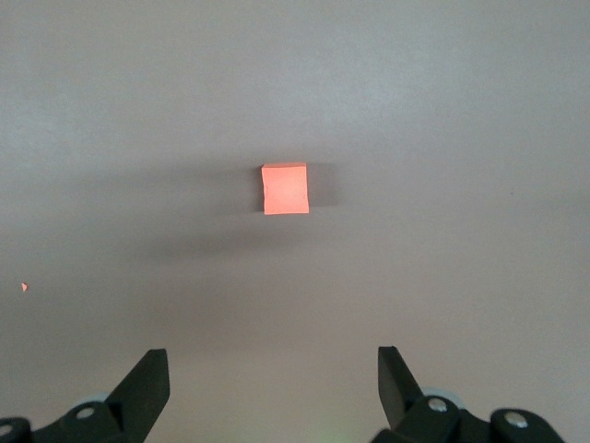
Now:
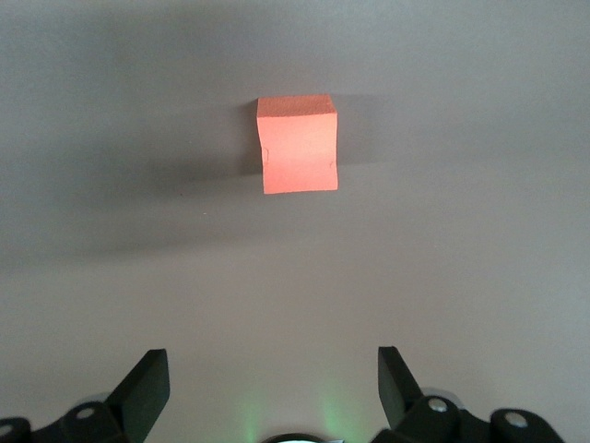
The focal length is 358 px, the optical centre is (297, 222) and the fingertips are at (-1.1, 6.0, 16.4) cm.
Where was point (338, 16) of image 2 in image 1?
[309, 120]
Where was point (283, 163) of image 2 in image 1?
[275, 195]
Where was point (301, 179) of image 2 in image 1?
[287, 205]
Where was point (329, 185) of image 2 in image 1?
[304, 210]
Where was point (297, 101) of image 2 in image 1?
[285, 163]
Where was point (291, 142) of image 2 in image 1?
[280, 182]
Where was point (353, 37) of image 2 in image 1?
[317, 132]
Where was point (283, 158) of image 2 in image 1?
[275, 191]
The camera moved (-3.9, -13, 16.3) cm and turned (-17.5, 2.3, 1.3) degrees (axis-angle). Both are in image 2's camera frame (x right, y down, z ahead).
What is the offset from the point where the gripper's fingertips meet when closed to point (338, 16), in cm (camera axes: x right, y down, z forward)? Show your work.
Same point in image 1: (309, 120)
Lens distortion: small
With the camera's turn undone = (309, 120) rotated by (17.5, -2.3, -1.3) degrees = (291, -14)
Parallax in x = 291 - 338 = -47 px
Pixels from centre = 291 - 297 = -6 px
Depth = (focal length * move right - pixels from centre * move ahead) / parallax = (358 * (-3.9) - (-6) * 16.3) / (-47) = (-1396.2 - (-97.8)) / (-47) = -1298.4 / (-47) = 27.6 cm
Right of the camera ~ 3.2 cm
Down from the camera ~ -16.1 cm
Offset = (right, down, depth) - fingertips = (3.2, -16.1, 27.6) - (-1.1, 6.0, 16.4) = (4.3, -22.1, 11.2) cm
Between the fingers? no
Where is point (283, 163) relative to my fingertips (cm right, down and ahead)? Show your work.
Same point in image 1: (275, 195)
Lens distortion: small
With the camera's turn undone = (275, 195) rotated by (17.5, -2.3, -1.3) degrees = (256, 79)
Parallax in y = 79 - 163 = -84 px
Pixels from centre = 79 - 222 = -143 px
Depth = (focal length * move down - pixels from centre * move ahead) / parallax = (358 * (-13) - (-143) * 16.3) / (-84) = (-4654 - (-2330.9)) / (-84) = -2323.1 / (-84) = 27.7 cm
Right of the camera = (x - centre x) * depth / focal length = (283 - 297) * 27.7 / 358 = -1.1 cm
Down from the camera = (y - centre y) * depth / focal length = (163 - 222) * 27.7 / 358 = -4.6 cm
Offset = (right, down, depth) - fingertips = (-1.1, -4.6, 27.7) - (-1.1, 6.0, 16.4) = (0.0, -10.6, 11.3) cm
Between the fingers? no
